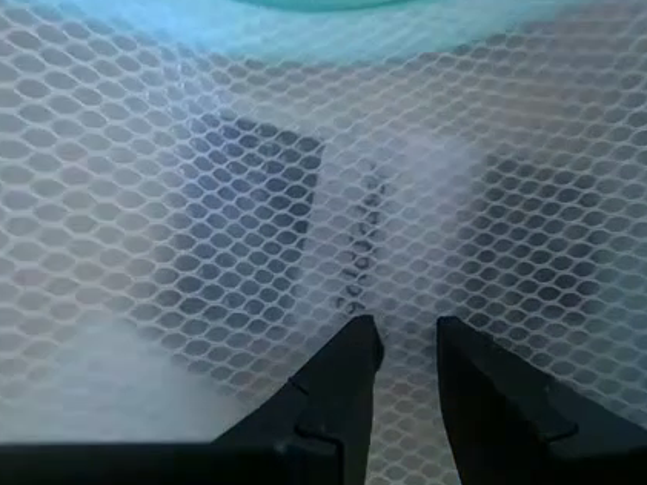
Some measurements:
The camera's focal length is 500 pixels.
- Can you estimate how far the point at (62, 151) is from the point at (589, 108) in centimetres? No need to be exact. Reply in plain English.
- Approximately 12 centimeters.
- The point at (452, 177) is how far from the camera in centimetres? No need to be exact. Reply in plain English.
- About 11 centimeters from the camera.
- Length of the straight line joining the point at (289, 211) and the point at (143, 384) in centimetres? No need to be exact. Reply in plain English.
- roughly 5 centimeters
